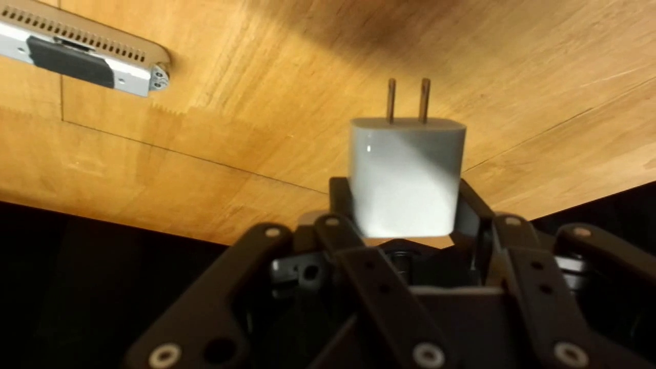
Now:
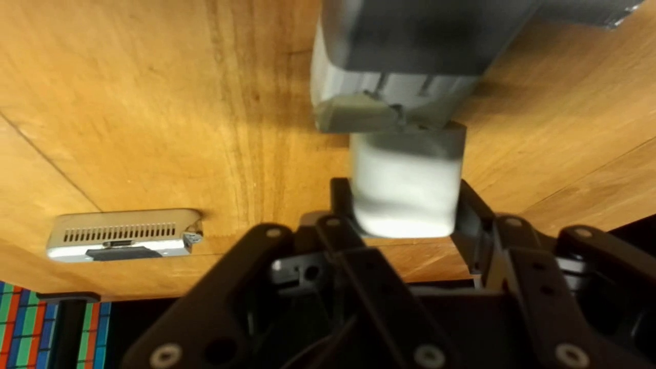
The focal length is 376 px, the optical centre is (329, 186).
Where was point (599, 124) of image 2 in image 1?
[546, 85]
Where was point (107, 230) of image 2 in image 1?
[62, 27]
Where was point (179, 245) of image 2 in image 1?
[145, 76]
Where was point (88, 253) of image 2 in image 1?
[29, 41]
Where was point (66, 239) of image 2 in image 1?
[6, 14]
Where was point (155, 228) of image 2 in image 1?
[121, 48]
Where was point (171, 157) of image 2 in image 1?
out of view
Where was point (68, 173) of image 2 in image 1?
out of view
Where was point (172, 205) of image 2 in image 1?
[149, 33]
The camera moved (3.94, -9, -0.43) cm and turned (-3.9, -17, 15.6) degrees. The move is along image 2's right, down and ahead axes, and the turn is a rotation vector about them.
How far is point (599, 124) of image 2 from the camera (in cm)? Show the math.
In image 1: (546, 85)
Lens distortion: small
Corrected for the turn = (546, 85) rotated by (3.9, 17, -15.6) degrees = (686, -62)
Parallax in y = -62 − 124 = -186 px
Pixels from centre = -62 − 186 = -248 px
Depth = (focal length × move down − pixels from centre × move ahead) / parallax = (376 × (-9) − (-248) × (-0.43)) / (-186) = (-3384 − 106.64) / (-186) = -3490.64 / (-186) = 18.8 cm
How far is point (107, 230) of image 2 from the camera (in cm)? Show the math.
In image 1: (62, 27)
Lens distortion: small
Corrected for the turn = (62, 27) rotated by (3.9, 17, -15.6) degrees = (169, 78)
Parallax in y = 78 − 230 = -152 px
Pixels from centre = 78 − 186 = -108 px
Depth = (focal length × move down − pixels from centre × move ahead) / parallax = (376 × (-9) − (-108) × (-0.43)) / (-152) = (-3384 − 46.44) / (-152) = -3430.44 / (-152) = 22.6 cm
